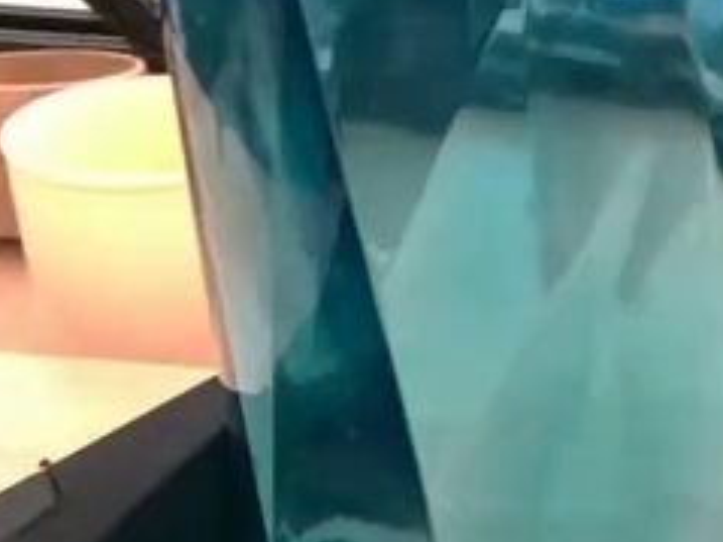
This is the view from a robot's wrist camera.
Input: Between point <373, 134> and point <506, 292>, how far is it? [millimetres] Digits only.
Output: 13
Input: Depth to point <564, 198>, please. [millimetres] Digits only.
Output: 59
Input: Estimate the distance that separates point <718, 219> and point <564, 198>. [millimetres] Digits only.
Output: 10
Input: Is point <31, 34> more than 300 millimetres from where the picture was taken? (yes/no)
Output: Yes
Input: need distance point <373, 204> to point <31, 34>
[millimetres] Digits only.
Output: 618
